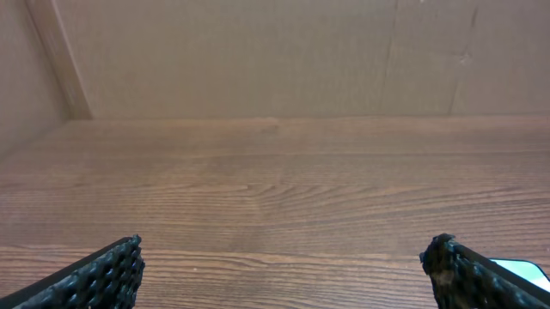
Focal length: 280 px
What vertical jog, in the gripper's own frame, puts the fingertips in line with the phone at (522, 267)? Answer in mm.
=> Down: 139 mm
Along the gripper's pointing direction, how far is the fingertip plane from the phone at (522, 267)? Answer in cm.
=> 11.9 cm
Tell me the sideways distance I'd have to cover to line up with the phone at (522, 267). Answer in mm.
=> Right: 235 mm
